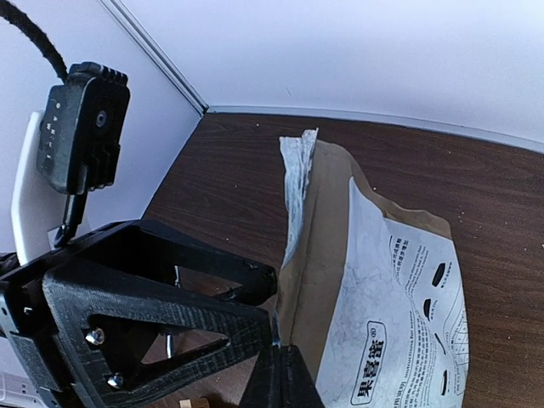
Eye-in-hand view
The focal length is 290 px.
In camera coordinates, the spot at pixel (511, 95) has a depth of 12 in.
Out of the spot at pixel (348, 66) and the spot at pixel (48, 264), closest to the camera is the spot at pixel (48, 264).
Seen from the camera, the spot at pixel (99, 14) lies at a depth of 19 in.
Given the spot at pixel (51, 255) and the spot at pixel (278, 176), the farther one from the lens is the spot at pixel (278, 176).
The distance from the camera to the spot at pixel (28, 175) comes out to 4 in.
